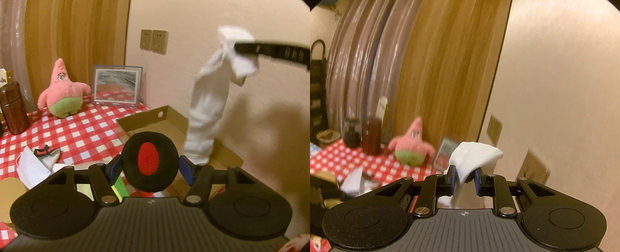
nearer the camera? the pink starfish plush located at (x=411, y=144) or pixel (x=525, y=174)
Pixel (x=525, y=174)
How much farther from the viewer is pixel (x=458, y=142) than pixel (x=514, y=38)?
187 millimeters
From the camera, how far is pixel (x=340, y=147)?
592 millimeters
